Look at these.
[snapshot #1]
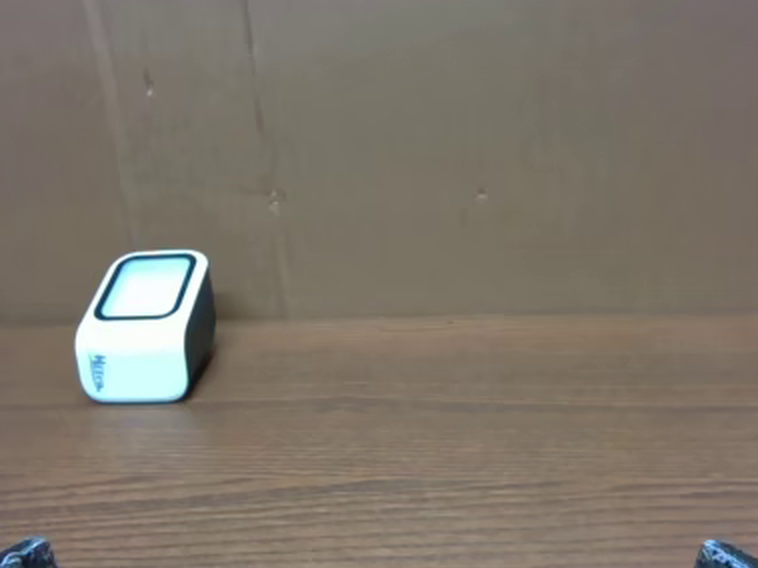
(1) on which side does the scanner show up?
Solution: Left.
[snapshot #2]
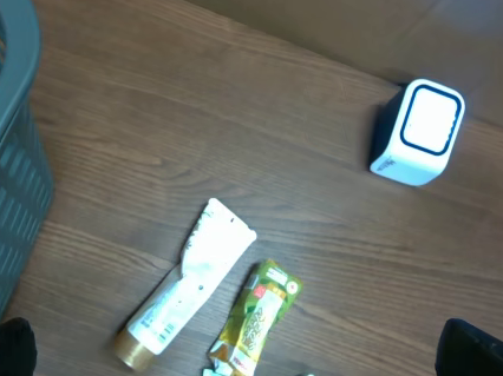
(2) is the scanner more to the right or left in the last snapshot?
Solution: Right.
